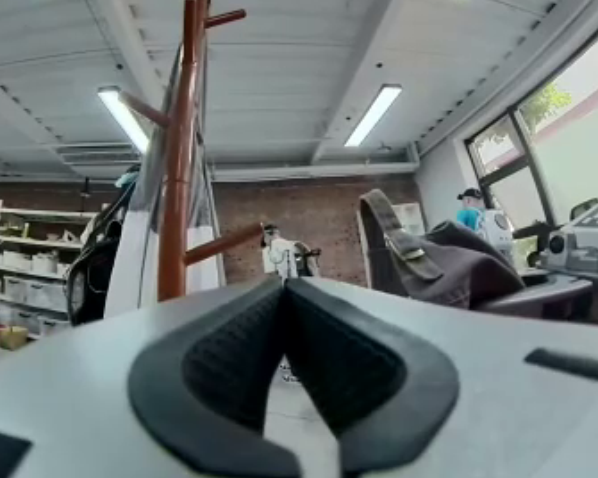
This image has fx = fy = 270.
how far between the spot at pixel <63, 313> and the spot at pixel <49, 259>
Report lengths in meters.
~0.76 m
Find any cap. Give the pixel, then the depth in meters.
<429, 264>, 0.18 m
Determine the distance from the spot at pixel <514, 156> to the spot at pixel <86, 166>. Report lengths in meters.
About 5.84 m, straight-line.
